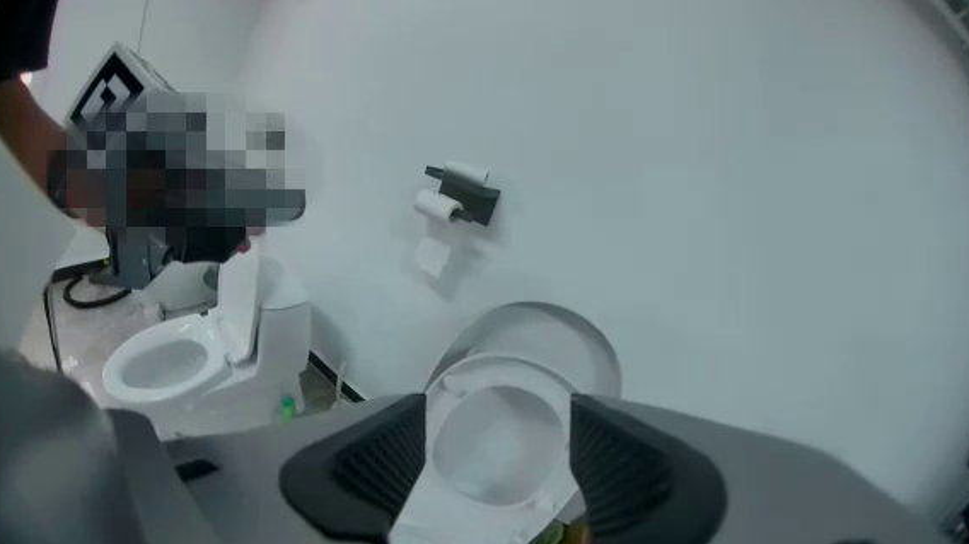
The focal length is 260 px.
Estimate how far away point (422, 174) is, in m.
0.677
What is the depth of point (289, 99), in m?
0.874
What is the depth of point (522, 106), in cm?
54.4
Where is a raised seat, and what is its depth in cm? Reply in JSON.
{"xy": [500, 434], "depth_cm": 48.5}
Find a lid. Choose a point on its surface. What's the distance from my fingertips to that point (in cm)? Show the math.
Where the fingertips would meet: at (479, 389), depth ≈ 10.7 cm
Lid: at (546, 333), depth ≈ 45.3 cm
Forward = object depth − fingertip depth = 45.3 − 10.7 = 34.6 cm
Right of the fingertips ≈ 10.1 cm
Down from the fingertips ≈ 6.4 cm
Distance = √(forward² + right² + down²) = √(34.6² + 10.1² + 6.4²) = 36.6 cm
